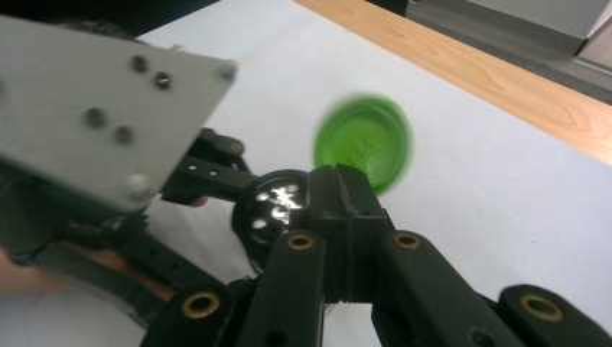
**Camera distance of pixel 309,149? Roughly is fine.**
Somewhere near 27 cm.

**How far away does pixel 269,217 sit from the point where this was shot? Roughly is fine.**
It's about 12 cm away.

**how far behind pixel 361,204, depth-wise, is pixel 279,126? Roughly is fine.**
Looks like 20 cm.

